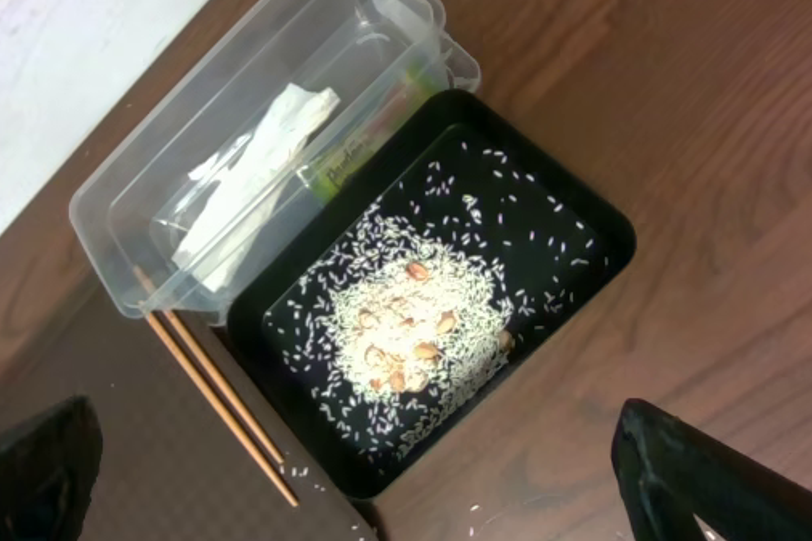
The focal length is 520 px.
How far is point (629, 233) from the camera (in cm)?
35.1
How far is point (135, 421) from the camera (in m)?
0.484
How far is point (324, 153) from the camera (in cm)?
39.7
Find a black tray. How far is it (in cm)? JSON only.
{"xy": [564, 228], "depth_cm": 38.3}
